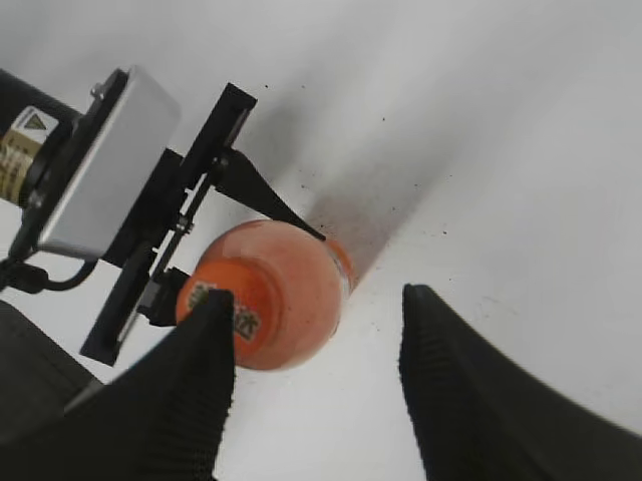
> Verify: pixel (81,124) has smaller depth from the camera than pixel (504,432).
no
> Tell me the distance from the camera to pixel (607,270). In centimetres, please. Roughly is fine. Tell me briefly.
Looks like 36 cm.
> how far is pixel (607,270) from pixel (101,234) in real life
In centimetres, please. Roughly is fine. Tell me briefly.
~34 cm
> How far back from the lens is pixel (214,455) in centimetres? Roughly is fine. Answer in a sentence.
It's about 10 cm away.
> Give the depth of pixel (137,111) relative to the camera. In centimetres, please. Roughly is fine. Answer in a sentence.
The depth is 18 cm.
